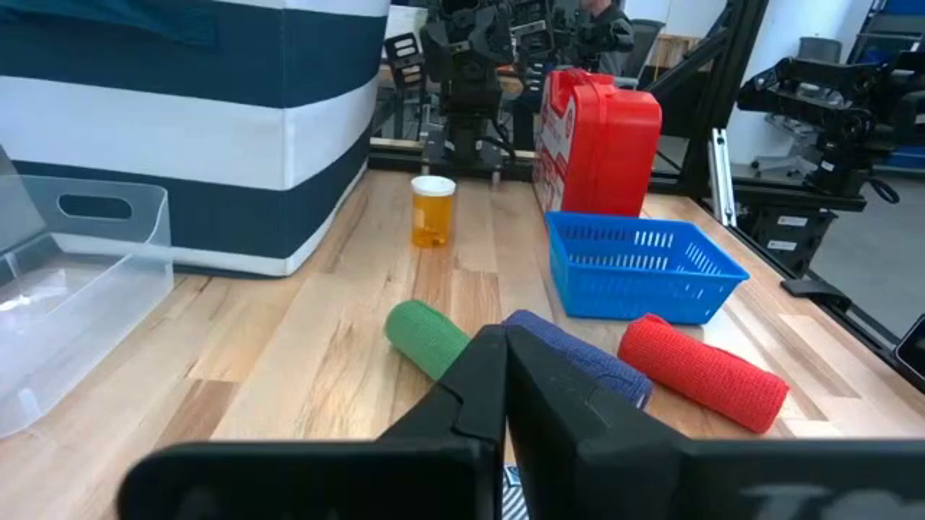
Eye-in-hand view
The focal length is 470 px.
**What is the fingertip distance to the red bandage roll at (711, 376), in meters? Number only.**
0.258

